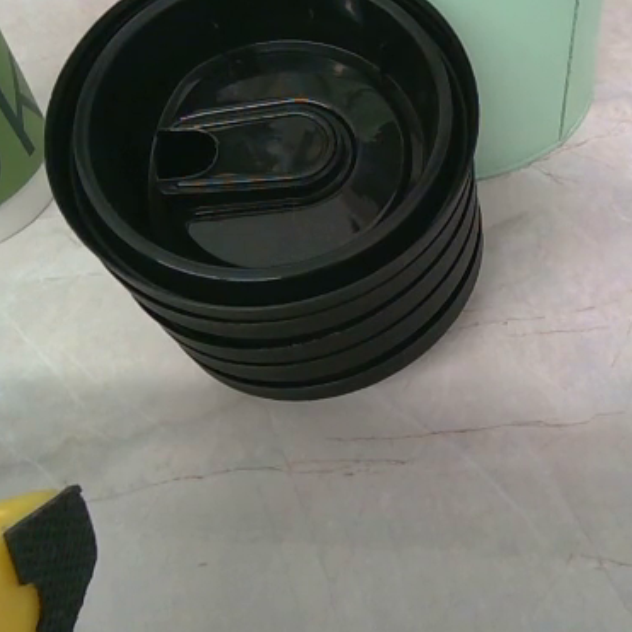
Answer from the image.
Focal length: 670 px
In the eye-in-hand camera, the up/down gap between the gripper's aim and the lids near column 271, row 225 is 0.014 m up.
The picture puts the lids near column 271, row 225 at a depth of 0.153 m.
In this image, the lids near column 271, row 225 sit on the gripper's left.
